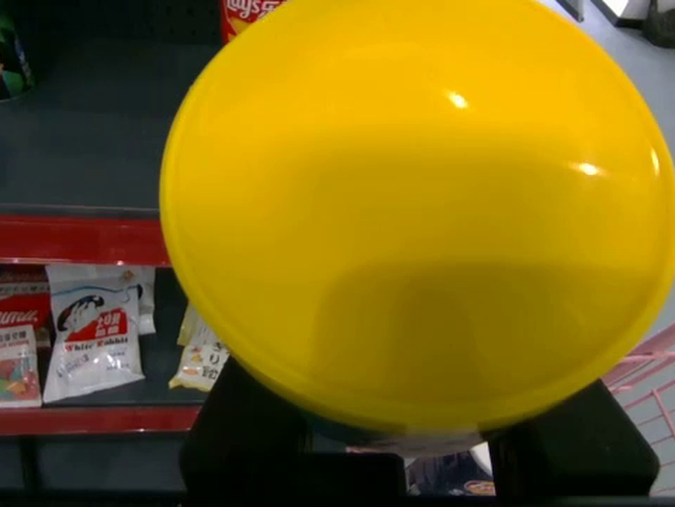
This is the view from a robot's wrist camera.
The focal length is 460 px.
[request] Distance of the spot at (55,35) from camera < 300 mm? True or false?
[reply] false
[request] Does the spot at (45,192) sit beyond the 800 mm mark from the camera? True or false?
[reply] false
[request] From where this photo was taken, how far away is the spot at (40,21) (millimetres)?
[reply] around 535 mm
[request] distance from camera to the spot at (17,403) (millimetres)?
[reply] around 666 mm
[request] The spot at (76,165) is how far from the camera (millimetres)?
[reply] around 397 mm
